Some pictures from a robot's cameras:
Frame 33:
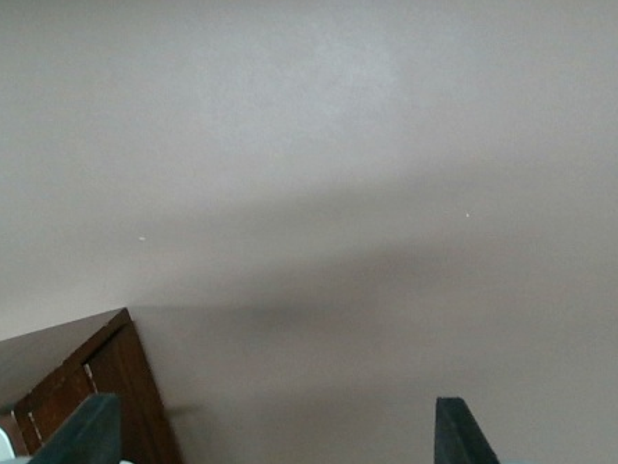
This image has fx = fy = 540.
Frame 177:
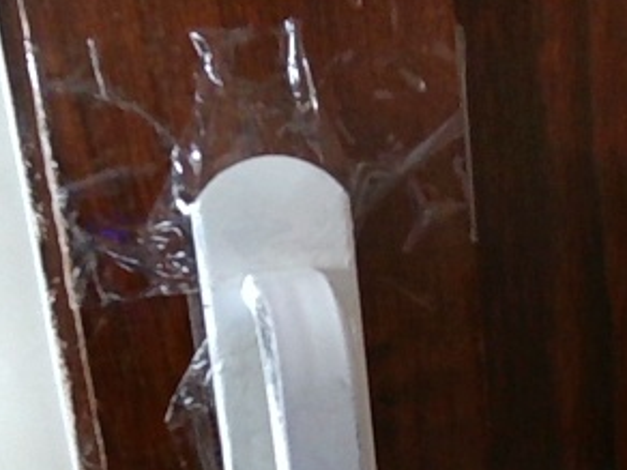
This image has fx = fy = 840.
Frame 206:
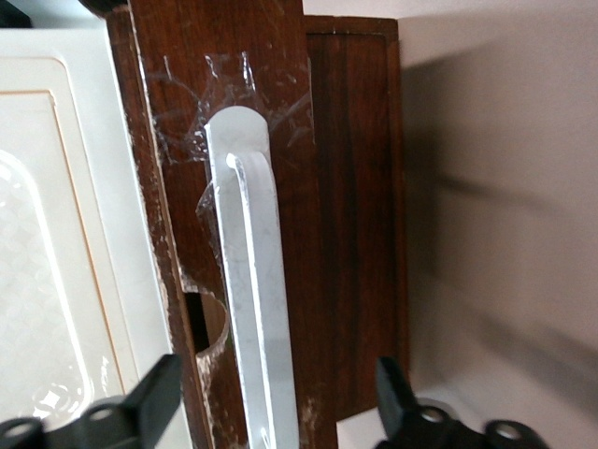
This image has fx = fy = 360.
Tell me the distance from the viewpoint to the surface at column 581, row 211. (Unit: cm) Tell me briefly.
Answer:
18.0 cm or so.
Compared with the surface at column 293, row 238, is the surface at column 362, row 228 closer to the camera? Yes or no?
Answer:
no
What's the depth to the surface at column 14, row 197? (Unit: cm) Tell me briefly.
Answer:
Roughly 23.2 cm.
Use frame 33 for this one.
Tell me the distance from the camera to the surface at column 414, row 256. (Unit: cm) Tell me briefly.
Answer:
The depth is 55.3 cm.
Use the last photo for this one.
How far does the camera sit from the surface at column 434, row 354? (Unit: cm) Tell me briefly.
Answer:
Maybe 31.9 cm.
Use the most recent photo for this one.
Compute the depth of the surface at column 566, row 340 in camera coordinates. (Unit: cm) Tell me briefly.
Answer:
Close to 19.9 cm.
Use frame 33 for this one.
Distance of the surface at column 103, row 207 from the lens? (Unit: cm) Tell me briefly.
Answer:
Close to 55.3 cm.
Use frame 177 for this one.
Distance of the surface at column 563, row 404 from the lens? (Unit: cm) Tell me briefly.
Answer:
It's roughly 25.0 cm from the lens.
